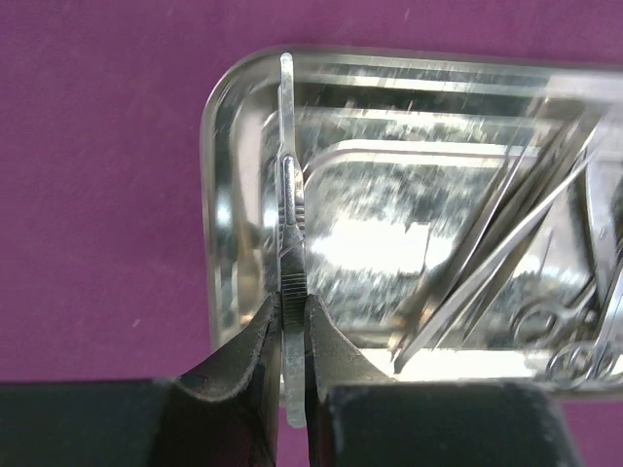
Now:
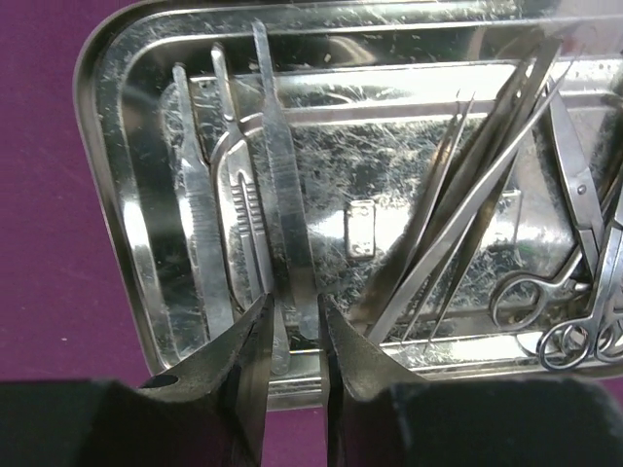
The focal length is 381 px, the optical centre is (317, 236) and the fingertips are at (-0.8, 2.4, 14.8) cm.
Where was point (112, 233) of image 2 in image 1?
[207, 231]
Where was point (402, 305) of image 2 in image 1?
[442, 319]
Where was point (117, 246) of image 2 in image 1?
[208, 243]
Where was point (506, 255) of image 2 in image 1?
[532, 284]
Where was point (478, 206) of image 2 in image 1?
[518, 241]
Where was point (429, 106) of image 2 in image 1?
[486, 156]
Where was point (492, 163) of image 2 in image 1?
[533, 207]
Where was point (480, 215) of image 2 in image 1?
[516, 249]
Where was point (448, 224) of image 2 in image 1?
[492, 253]
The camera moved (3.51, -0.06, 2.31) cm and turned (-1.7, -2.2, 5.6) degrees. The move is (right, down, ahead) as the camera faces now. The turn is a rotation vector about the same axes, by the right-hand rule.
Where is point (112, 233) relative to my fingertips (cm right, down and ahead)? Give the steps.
Match in image 1: (207, 231)
Lens distortion: small
With the camera's turn undone = (207, 231) rotated by (1.7, 2.2, -5.6) degrees = (222, 230)
Shift in x = 222 - 112 = 110 px
Pixels from centre = 222 - 317 = -95 px
Depth = (focal length · move right - pixels from centre · move ahead) / shift = (381 · 3.51 - (-95) · 2.31) / 110 = (1337.31 - (-219.45)) / 110 = 1556.76 / 110 = 14.2 cm
Right of the camera = (x - centre x) · depth / focal length = (112 - 317) · 14.2 / 381 = -7.6 cm
Down from the camera = (y - centre y) · depth / focal length = (233 - 236) · 14.2 / 381 = -0.1 cm
From the fingertips = (right, down, depth) - fingertips = (-7.6, -0.1, 14.2) - (-0.8, 2.4, 14.8) = (-6.8, -2.5, -0.6) cm
Would the fingertips close on that exact spot? no
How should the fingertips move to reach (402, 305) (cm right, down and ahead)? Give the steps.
Match in image 1: (442, 319)
Lens distortion: small
With the camera's turn undone = (442, 319) rotated by (1.7, 2.2, -5.6) degrees = (465, 295)
Shift in x = 465 - 402 = 63 px
Pixels from centre = 465 - 317 = 148 px
Depth = (focal length · move right - pixels from centre · move ahead) / shift = (381 · 3.51 - 148 · 2.31) / 63 = (1337.31 - 341.88) / 63 = 995.43 / 63 = 15.8 cm
Right of the camera = (x - centre x) · depth / focal length = (402 - 317) · 15.8 / 381 = 3.5 cm
Down from the camera = (y - centre y) · depth / focal length = (305 - 236) · 15.8 / 381 = 2.9 cm
From the fingertips = (right, down, depth) - fingertips = (3.5, 2.9, 15.8) - (-0.8, 2.4, 14.8) = (4.3, 0.5, 1.0) cm
Would the fingertips close on that exact spot? maybe
